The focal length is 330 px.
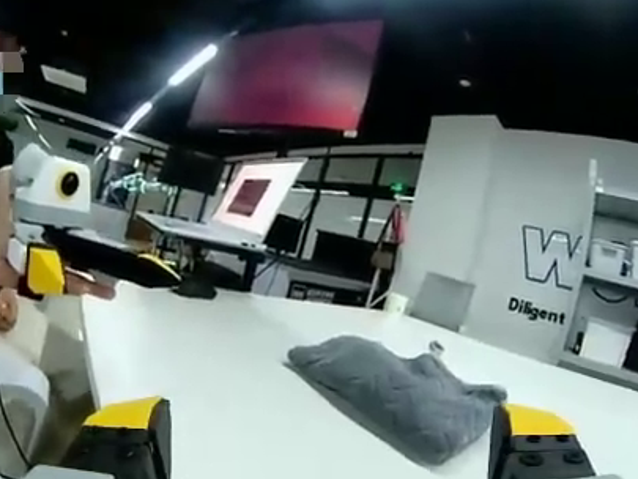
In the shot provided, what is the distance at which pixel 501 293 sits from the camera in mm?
2526

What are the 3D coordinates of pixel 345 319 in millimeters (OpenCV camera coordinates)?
(72, 213, 874)

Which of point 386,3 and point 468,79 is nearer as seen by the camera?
point 386,3

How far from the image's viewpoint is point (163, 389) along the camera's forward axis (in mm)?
254

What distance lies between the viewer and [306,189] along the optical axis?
509.6 cm

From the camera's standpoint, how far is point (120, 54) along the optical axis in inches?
132.09

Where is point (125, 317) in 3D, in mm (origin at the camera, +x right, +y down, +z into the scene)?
(-263, 103, 389)

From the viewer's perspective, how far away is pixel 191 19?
263.5 cm

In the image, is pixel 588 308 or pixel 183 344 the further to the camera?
pixel 588 308

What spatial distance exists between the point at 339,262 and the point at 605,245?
2.767 metres

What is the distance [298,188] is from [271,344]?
4830mm

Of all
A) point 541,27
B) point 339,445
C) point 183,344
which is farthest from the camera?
point 541,27

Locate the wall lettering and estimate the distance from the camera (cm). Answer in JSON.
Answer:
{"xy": [539, 314], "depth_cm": 225.9}

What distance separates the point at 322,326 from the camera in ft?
2.340

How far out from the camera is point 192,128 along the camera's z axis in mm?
973

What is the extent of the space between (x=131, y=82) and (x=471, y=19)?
15.265ft

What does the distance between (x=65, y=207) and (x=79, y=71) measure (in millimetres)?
5540

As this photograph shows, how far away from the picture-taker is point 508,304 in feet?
8.091
